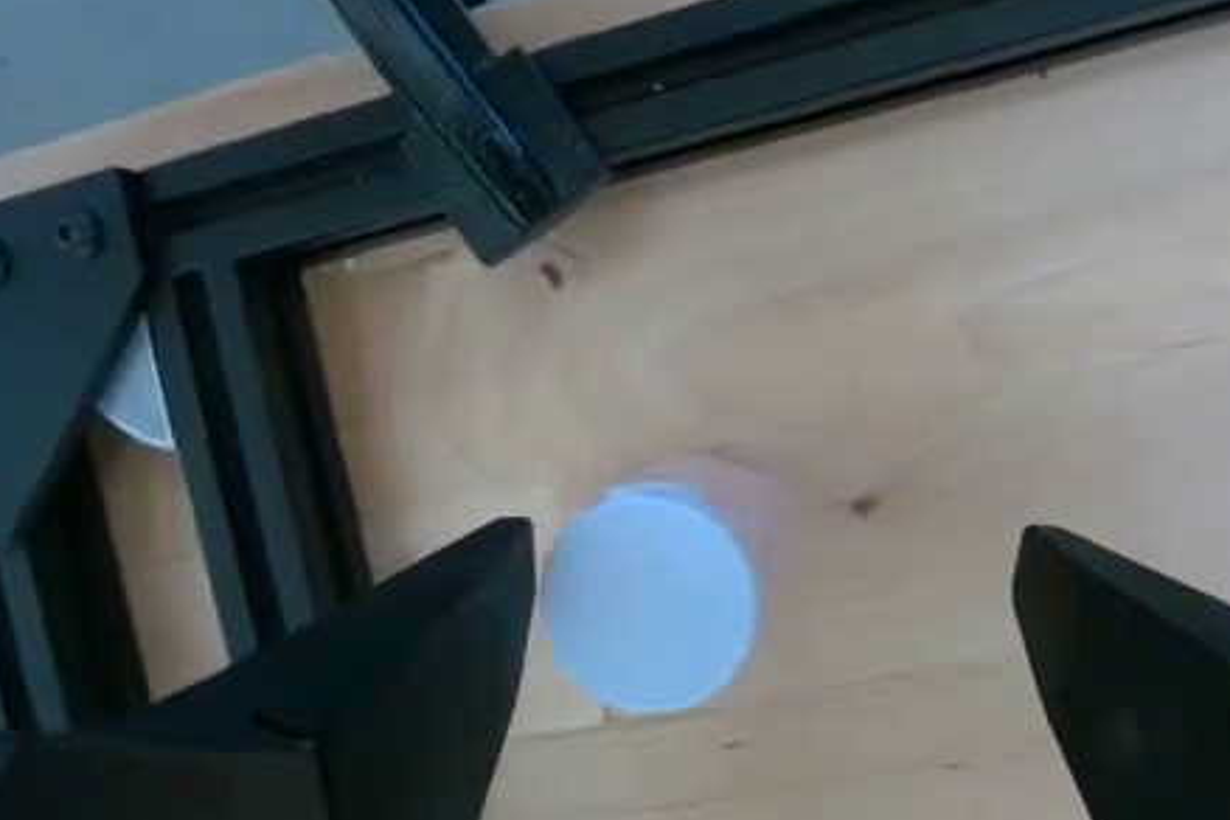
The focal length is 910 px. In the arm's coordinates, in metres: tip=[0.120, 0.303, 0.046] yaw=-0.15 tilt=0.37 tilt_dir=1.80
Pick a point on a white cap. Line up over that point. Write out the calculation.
White cap: pixel (652, 577)
Going straight down, the gripper lands at: (780, 573)
Error right in the image ≈ -0.014 m
Error up in the image ≈ 0.001 m
Image right, in the arm's axes = (cos(yaw), sin(yaw)) = (cos(-0.15), sin(-0.15)) = (0.989, -0.149)
Image up, in the arm's axes = (-sin(yaw), cos(yaw)) = (0.149, 0.989)
Move = error right × image right + error up × image up = -0.014 × (0.989, -0.149) + 0.001 × (0.149, 0.989) = (-0.014, 0.003) m
Goal = tip + move = (0.120, 0.303) + (-0.014, 0.003) = (0.106, 0.306) m
Length of the move = √((-0.014)² + 0.003²) = 0.014 m
Already lined up (within 0.02 m)? 0.014 < 0.02, so yes
